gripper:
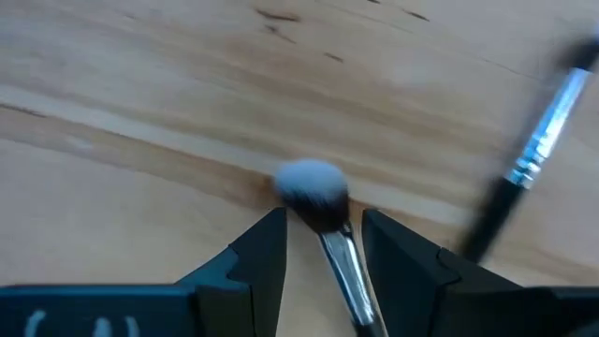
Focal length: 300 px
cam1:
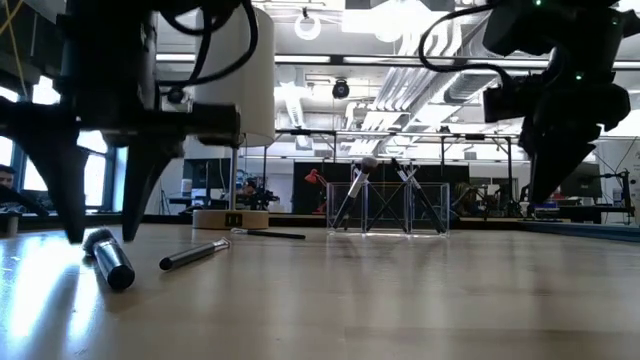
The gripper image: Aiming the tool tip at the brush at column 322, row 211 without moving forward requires 0.3 cm left and 0.9 cm up.
